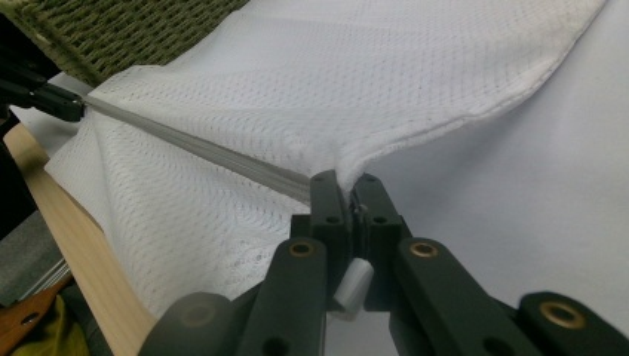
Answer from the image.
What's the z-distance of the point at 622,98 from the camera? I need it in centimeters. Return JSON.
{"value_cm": 17.7}
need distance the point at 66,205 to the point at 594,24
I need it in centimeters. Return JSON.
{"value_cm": 46.5}
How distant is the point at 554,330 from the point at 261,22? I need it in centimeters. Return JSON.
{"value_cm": 41.8}
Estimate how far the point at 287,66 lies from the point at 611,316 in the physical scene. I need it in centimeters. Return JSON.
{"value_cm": 28.9}
